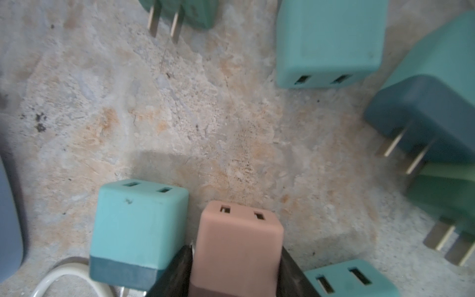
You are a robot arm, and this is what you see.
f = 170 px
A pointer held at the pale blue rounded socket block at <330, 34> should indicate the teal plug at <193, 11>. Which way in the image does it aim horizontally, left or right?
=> left
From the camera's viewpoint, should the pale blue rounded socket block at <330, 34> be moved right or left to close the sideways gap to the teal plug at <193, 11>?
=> left
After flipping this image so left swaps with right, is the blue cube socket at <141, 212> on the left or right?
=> right
